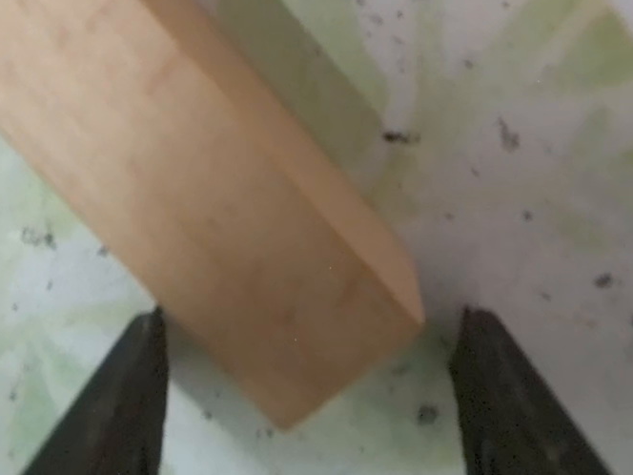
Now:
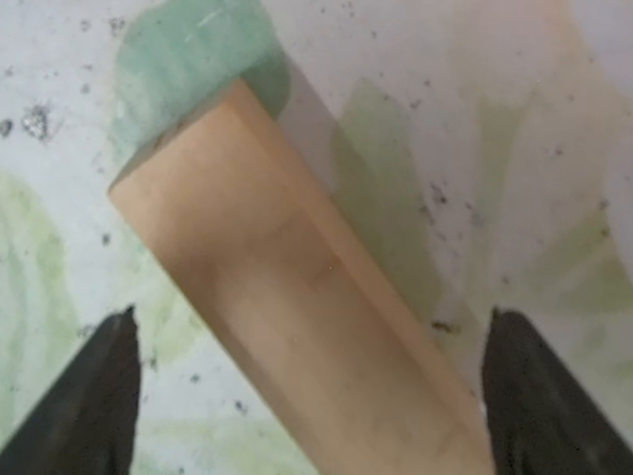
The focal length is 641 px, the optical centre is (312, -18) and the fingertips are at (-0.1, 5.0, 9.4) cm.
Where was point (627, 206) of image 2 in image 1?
out of view
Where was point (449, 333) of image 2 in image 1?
[405, 144]
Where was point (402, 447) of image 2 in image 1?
[293, 297]
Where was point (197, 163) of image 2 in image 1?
out of view
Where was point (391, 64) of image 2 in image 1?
out of view
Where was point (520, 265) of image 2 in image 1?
[483, 41]
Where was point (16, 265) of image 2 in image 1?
out of view
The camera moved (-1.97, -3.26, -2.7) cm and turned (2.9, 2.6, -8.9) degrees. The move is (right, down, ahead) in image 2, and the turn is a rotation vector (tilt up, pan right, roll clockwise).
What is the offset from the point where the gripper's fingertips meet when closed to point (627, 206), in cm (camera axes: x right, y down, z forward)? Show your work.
Same point in image 1: out of view, so can't triangulate
Depth ≈ 11.4 cm
Right of the camera ≈ 5.6 cm
Down from the camera ≈ 3.7 cm
Offset = (right, down, depth) − fingertips = (5.6, 3.7, 11.4) − (-0.1, 5.0, 9.4) = (5.7, -1.3, 2.0) cm
Between the fingers? no
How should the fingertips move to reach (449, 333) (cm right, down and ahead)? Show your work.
Same point in image 1: (405, 144)
Lens distortion: small, but non-square pixels can throw off triangulation
Depth ≈ 11.8 cm
Right of the camera ≈ 2.5 cm
Down from the camera ≈ 6.0 cm
Offset = (right, down, depth) − fingertips = (2.5, 6.0, 11.8) − (-0.1, 5.0, 9.4) = (2.6, 1.0, 2.4) cm
Between the fingers? no
